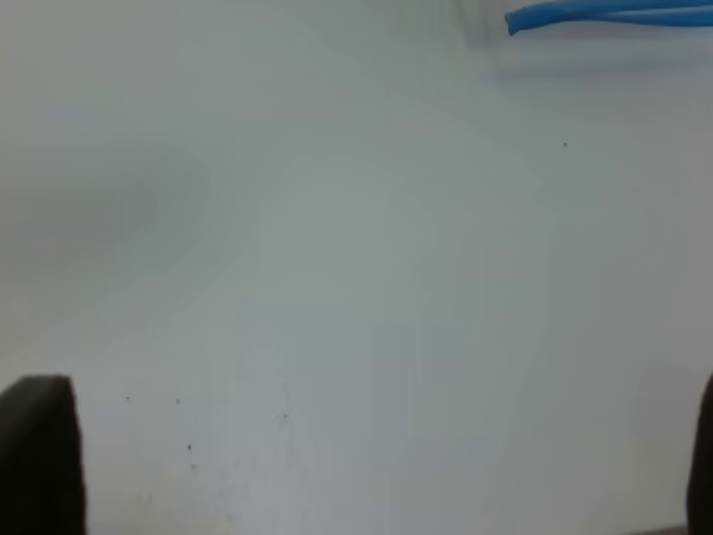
my fingertips and the blue strip at pixel column 615, row 6: how far apart? Use a full sentence.
Measured from the fingertips, the blue strip at pixel column 615, row 6 is 35.6 centimetres away.
